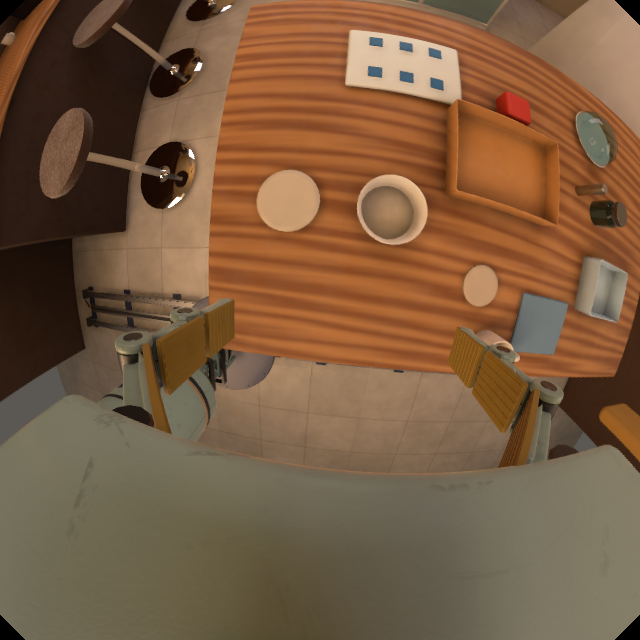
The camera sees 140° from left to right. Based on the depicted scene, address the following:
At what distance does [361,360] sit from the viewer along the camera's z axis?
1.621ft

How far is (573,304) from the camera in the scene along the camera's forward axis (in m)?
0.413

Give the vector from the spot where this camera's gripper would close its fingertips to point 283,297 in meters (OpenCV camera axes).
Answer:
(-0.085, -0.050, 0.270)

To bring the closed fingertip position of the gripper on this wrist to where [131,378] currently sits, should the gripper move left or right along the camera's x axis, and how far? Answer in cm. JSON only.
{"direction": "left", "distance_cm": 10.1}

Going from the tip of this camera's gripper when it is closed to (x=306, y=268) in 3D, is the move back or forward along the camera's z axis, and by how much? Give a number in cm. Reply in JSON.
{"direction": "forward", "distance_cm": 25.0}

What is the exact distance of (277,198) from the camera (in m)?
0.408

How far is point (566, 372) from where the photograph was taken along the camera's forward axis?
0.465 m

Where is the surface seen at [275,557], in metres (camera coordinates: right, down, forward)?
(-0.004, 0.022, 0.017)

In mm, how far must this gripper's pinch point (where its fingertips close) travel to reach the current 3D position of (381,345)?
301

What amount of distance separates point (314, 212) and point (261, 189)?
102 mm

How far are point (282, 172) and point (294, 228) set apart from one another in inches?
4.01

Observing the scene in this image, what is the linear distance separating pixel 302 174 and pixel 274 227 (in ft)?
0.339

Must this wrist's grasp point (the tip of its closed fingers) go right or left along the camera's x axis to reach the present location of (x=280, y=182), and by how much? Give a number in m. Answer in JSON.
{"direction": "left", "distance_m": 0.086}

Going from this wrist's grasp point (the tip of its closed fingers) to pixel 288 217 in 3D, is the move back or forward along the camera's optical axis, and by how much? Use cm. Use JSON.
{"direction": "forward", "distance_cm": 21.7}

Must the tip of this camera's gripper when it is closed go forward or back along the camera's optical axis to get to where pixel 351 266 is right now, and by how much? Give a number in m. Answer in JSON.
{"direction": "forward", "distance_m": 0.243}

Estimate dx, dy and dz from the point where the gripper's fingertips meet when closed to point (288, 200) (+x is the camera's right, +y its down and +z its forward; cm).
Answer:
(-7.2, -21.1, 20.9)

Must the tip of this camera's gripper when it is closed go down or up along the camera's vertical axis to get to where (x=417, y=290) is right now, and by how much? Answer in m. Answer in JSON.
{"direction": "up", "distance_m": 0.062}

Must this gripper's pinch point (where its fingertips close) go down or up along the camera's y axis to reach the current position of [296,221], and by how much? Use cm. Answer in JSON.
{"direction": "up", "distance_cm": 17.5}

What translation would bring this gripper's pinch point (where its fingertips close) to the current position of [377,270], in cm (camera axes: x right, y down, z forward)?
(8.0, -9.5, 24.1)

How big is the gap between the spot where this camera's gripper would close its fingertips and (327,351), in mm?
299
